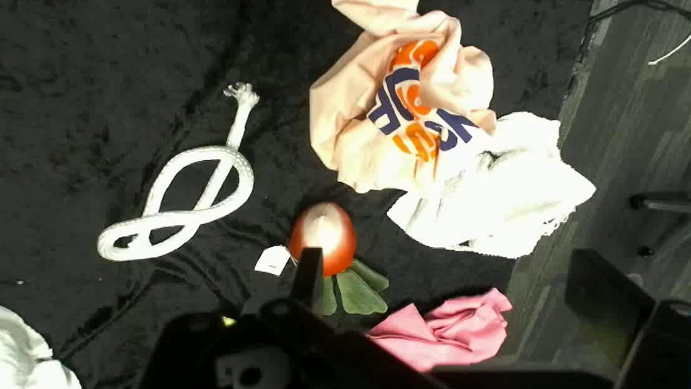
For this image, determine the depth of the red-and-white onion-shaped toy at (322, 229). -> That's 48.6 cm.
For this image, determine the depth of the white cloth at (503, 192). -> That's 53.4 cm.
For this image, determine the depth of the pink cloth at (452, 331). -> That's 66.9 cm.
For this image, determine the depth of the peach cloth at (397, 98). -> That's 41.8 cm.
